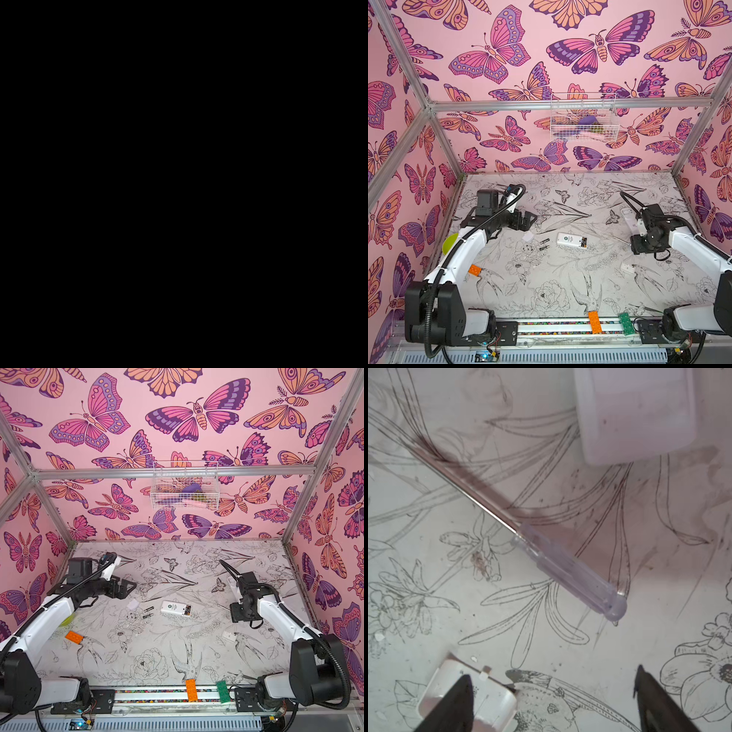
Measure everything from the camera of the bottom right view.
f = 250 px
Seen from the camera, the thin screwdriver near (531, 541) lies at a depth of 0.145 meters.
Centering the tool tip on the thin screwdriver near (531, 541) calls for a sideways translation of 0.011 meters to the left.
